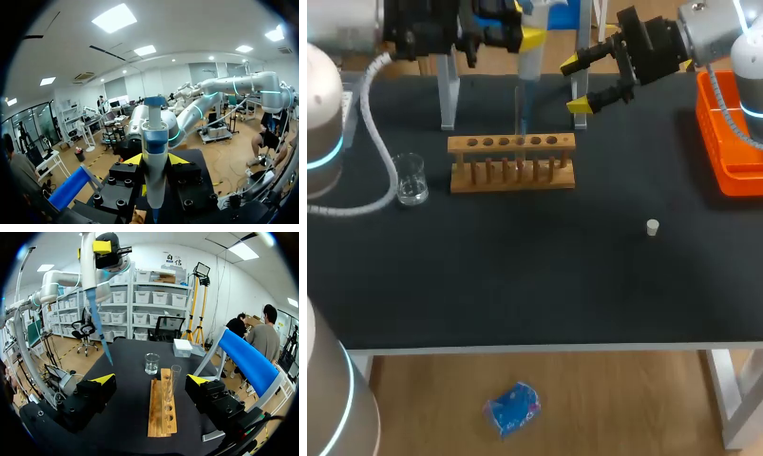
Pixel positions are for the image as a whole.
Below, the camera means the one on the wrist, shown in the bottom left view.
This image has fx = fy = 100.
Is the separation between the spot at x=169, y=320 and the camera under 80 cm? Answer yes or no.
no
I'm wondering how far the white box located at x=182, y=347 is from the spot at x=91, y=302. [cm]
My estimate is 53.2 cm.
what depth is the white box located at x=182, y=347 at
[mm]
About 569 mm.
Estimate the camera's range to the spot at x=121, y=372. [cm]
Around 43.8 cm.
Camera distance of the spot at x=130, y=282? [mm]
About 1585 mm from the camera.
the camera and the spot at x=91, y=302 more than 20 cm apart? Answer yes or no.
no
